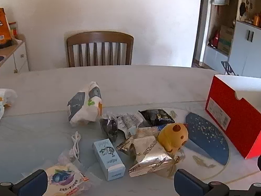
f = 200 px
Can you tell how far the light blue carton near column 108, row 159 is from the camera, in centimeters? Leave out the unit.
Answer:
32.3
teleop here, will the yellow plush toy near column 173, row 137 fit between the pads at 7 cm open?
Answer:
yes
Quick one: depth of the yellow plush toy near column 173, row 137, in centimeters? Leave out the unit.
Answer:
32.8
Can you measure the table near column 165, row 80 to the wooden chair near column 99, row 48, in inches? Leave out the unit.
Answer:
31.1
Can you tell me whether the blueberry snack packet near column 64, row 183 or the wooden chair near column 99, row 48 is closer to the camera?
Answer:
blueberry snack packet
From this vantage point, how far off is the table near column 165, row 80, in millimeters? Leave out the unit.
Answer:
671
